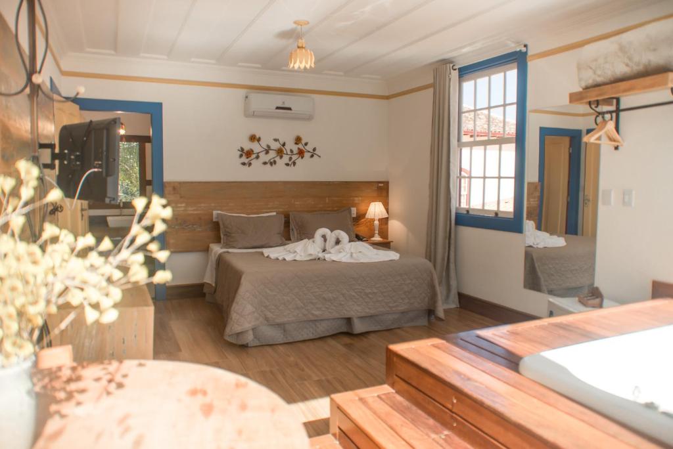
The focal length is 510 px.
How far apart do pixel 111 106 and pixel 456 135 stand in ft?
11.7

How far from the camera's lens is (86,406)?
1153 mm

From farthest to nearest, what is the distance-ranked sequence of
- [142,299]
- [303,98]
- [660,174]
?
1. [303,98]
2. [660,174]
3. [142,299]

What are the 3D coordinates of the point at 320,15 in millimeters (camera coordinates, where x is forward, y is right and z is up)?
(3891, -122, 1592)

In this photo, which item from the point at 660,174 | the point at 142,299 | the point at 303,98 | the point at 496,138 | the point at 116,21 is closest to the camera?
the point at 142,299

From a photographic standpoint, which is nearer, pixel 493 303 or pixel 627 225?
pixel 627 225

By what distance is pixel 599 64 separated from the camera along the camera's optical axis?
3.19 metres

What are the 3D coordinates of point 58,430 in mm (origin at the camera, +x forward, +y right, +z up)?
(1048, -569, -422)

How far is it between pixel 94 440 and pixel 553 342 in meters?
1.82

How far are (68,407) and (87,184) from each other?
1.37 metres

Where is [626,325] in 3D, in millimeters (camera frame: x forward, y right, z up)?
(2398, 1361, -476)

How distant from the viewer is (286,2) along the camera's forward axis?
11.8ft

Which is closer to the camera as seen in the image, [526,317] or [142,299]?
[142,299]

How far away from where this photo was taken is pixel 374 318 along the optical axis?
4406 mm

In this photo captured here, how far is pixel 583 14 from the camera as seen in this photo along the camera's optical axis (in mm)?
3811

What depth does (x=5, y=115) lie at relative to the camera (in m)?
1.97

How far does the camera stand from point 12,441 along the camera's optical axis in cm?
90

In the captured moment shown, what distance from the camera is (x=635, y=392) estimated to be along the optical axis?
161cm

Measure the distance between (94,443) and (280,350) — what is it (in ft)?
9.90

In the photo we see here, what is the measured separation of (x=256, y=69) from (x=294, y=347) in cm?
332

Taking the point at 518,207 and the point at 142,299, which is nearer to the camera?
the point at 142,299

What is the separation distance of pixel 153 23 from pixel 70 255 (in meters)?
3.70

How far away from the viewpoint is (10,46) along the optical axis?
2.14 m
